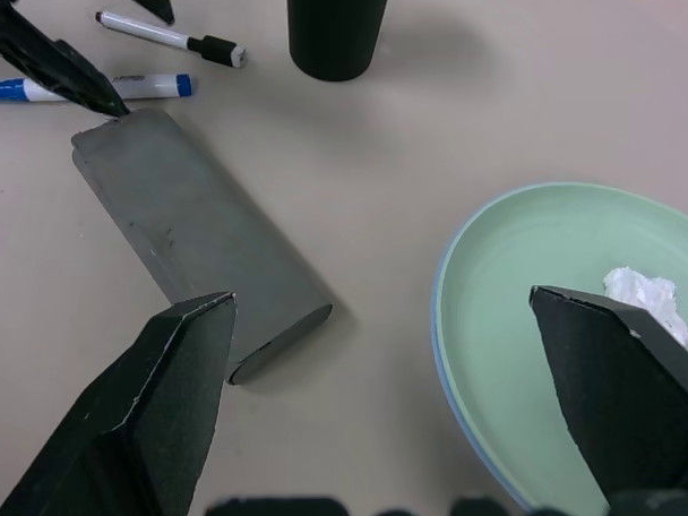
the point at (1, 280) distance to camera: 22 cm
the point at (178, 340) to the point at (117, 8) straight line: 35 cm
true distance the point at (230, 102) to the point at (358, 303): 16 cm
